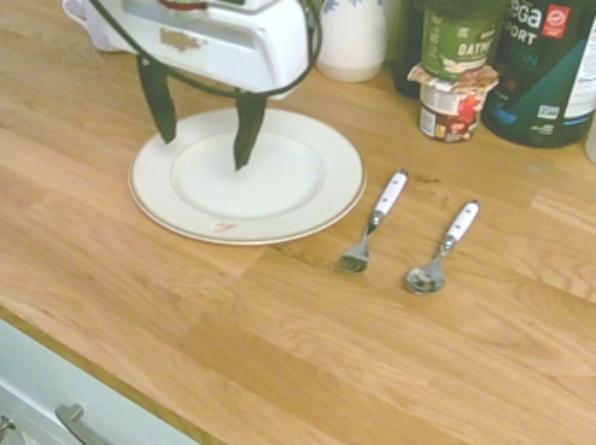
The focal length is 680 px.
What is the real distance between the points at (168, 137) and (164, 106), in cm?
3.5
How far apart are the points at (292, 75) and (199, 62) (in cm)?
8.7
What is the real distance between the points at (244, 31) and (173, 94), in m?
0.142
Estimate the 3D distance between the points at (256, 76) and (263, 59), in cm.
1.9
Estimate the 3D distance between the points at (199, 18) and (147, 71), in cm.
9.9
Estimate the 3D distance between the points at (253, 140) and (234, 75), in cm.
8.1
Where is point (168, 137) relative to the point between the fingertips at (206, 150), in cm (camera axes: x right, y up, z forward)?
-3.8, 1.4, 0.8
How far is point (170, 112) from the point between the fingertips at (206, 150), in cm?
5.0
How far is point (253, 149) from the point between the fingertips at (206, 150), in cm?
5.3
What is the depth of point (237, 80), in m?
0.563
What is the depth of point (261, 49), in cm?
53.0
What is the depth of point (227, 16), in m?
0.522
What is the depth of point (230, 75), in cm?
56.4
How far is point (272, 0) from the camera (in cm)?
50.0
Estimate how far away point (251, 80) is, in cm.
55.4
